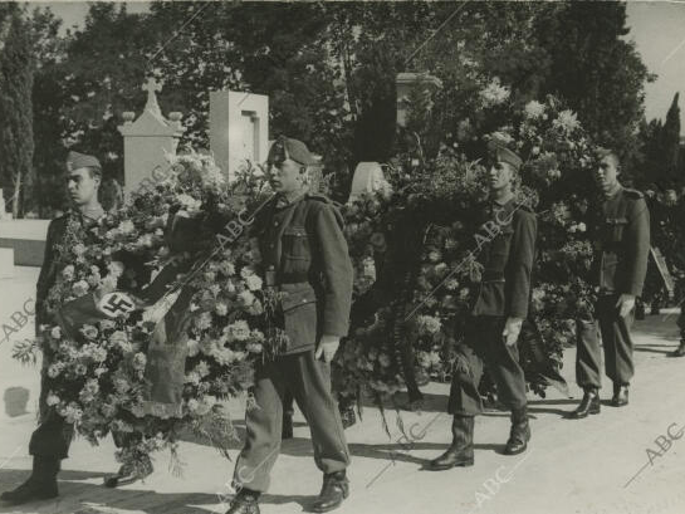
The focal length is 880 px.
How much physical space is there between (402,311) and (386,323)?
0.50 ft

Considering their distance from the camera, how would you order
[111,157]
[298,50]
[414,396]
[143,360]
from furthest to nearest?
[111,157]
[298,50]
[414,396]
[143,360]

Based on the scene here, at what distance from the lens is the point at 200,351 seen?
480cm

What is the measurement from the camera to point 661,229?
11.9 meters

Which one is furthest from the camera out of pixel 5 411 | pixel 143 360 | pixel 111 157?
pixel 111 157

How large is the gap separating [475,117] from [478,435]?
2524 mm

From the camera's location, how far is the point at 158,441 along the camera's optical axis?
4616 millimetres

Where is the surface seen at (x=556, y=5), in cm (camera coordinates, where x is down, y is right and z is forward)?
(-914, 777, 3190)

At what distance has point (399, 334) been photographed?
19.3ft

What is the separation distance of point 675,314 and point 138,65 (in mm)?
32576

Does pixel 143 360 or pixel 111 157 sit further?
pixel 111 157

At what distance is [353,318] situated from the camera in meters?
5.97

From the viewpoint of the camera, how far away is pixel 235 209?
502 cm

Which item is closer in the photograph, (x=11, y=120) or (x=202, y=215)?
(x=202, y=215)

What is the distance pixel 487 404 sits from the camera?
24.8ft

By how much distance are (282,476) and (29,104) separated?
40.2m

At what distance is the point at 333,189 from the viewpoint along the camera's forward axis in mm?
7461

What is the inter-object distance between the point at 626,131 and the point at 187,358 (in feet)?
85.7

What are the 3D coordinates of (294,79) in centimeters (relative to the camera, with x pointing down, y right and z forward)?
(-681, -184, 3372)

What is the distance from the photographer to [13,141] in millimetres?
41895

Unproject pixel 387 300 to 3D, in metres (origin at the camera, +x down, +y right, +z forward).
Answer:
(0.30, 0.31, 5.98)

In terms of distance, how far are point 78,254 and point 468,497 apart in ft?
8.72

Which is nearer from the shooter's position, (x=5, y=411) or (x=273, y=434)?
(x=273, y=434)
